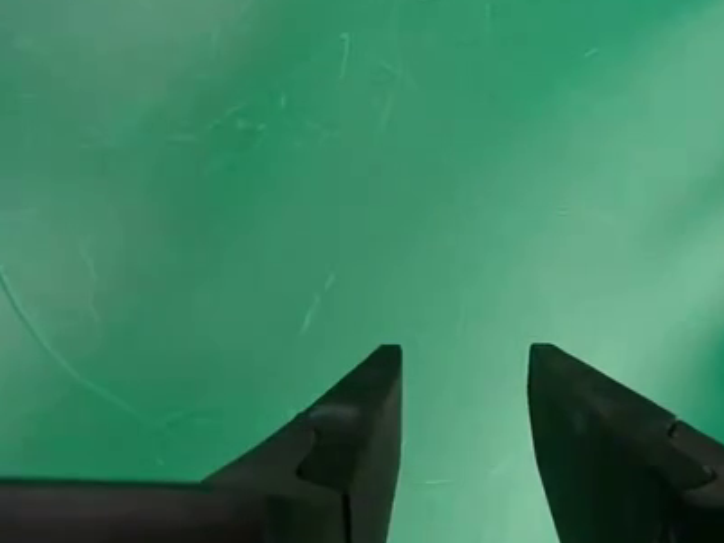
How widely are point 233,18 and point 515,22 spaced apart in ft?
0.437

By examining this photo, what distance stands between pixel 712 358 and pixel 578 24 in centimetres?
18.5

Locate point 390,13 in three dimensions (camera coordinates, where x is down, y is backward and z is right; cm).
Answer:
(-10.3, -23.4, 1.2)

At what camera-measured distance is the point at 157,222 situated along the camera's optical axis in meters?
0.183

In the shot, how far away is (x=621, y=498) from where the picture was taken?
6.8 centimetres

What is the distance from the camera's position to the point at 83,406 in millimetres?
167

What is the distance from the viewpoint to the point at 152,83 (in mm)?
189

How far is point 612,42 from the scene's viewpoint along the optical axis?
29.5cm

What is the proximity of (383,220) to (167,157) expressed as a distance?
0.078 m

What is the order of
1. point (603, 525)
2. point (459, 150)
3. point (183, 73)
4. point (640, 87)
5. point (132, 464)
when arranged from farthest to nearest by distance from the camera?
point (640, 87) → point (459, 150) → point (183, 73) → point (132, 464) → point (603, 525)

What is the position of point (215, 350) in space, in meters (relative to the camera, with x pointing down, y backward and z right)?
(0.025, -0.185, -0.045)

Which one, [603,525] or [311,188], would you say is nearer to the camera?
[603,525]

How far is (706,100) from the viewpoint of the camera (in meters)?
0.327

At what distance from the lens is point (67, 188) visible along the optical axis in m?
0.173

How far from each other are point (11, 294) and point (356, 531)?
12.8 centimetres

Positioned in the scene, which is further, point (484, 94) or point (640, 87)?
point (640, 87)

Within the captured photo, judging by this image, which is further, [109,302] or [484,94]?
[484,94]

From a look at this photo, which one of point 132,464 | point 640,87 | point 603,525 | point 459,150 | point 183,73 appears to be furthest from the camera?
point 640,87

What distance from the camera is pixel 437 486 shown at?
21.1cm

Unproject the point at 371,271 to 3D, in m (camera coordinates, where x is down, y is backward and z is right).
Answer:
(0.000, -0.213, 0.004)

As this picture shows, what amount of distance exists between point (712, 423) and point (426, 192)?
196mm

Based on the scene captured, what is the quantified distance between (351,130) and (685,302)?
0.647ft

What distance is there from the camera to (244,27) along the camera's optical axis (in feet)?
0.673
